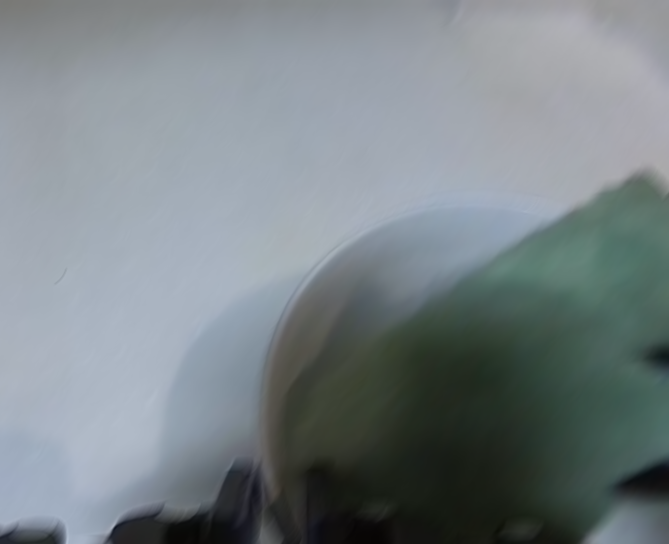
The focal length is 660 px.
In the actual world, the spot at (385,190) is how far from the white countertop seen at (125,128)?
128 mm
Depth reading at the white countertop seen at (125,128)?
308 mm
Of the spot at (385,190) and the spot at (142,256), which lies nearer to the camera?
The spot at (142,256)
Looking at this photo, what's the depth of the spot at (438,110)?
353 mm
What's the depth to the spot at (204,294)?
259 mm
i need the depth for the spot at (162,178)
293 mm
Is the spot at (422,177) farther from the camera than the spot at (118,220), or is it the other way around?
The spot at (422,177)
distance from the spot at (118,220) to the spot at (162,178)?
31 mm
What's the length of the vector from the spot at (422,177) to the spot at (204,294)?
123 mm
